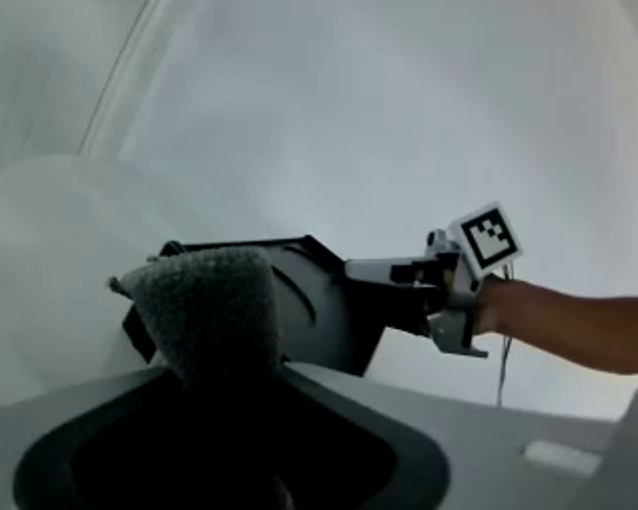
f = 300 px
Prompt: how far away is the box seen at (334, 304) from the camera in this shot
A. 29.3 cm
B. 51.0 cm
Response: A

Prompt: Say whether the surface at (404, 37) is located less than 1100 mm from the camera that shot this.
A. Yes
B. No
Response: A

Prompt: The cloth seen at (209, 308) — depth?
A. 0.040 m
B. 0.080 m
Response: B

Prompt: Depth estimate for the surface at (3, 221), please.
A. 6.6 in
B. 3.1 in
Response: A

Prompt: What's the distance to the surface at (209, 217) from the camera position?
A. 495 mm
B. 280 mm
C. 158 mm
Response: A

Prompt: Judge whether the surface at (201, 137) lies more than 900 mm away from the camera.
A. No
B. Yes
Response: A

